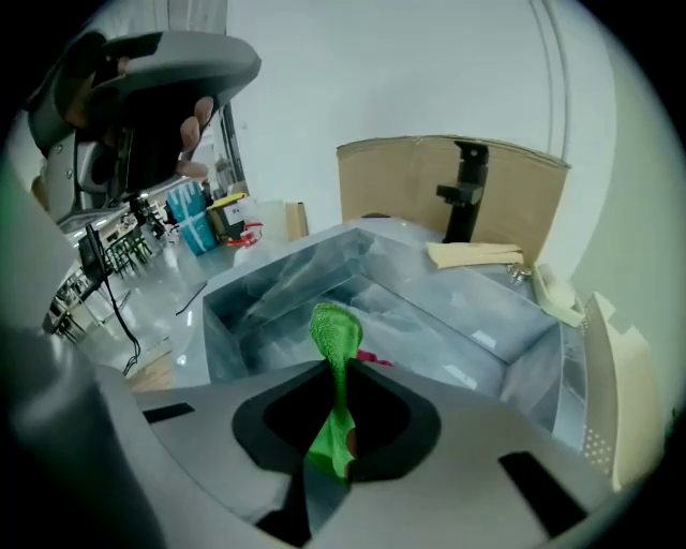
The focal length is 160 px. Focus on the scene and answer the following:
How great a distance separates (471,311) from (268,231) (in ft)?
3.478

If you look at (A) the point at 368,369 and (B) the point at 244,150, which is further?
(B) the point at 244,150

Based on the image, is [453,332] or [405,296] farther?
[405,296]

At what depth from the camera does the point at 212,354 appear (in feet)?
0.494

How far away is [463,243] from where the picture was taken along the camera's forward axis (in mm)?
227

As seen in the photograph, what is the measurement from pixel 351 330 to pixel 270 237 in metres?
1.025

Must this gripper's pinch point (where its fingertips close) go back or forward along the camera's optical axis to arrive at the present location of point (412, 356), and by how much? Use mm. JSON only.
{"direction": "forward", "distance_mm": 143}

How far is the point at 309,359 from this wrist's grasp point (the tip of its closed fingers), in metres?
0.180

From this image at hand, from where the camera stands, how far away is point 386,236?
0.320 meters

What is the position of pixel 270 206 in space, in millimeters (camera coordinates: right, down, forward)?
(-458, -450, 921)

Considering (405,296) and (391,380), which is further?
(405,296)

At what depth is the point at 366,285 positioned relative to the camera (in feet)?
1.318

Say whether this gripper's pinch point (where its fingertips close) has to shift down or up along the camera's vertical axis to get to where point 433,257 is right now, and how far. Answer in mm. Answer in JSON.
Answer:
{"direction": "up", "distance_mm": 83}

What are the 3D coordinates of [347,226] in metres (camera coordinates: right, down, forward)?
(0.011, -0.121, 0.374)

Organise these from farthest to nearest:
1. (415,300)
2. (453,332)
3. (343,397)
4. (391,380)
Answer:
(415,300), (453,332), (343,397), (391,380)

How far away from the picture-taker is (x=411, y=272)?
30.5cm

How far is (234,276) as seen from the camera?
249mm

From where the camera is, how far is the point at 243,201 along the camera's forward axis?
147.6 cm

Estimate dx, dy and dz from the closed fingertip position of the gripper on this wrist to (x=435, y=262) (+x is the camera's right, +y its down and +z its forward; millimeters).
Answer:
(144, -76, 113)

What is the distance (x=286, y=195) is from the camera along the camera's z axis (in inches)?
37.19

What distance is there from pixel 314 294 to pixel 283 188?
0.900 metres

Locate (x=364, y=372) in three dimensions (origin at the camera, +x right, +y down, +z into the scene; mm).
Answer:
(12, 54, 83)

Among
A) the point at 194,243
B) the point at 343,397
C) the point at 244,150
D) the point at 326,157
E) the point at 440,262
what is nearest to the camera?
the point at 343,397

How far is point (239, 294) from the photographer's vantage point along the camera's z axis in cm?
25.5

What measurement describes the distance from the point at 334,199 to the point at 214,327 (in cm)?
59.4

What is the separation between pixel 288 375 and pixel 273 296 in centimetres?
25.0

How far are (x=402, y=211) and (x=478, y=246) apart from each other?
23.2cm
